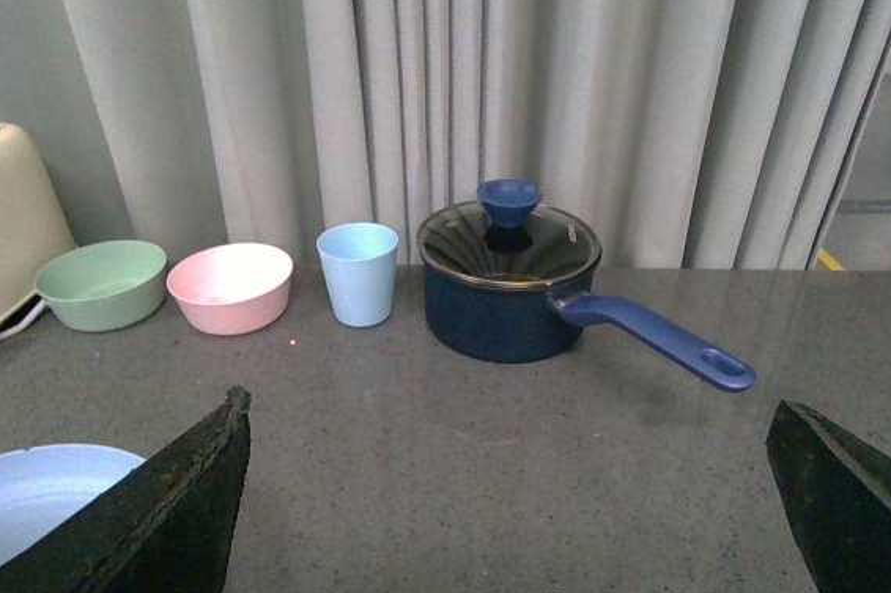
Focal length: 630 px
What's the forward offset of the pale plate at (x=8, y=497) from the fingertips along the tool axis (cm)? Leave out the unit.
20.1
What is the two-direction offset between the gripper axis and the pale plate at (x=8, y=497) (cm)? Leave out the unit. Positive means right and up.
-29.8, -25.7
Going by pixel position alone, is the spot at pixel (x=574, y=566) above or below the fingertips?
below
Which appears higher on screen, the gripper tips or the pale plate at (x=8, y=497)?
the gripper tips
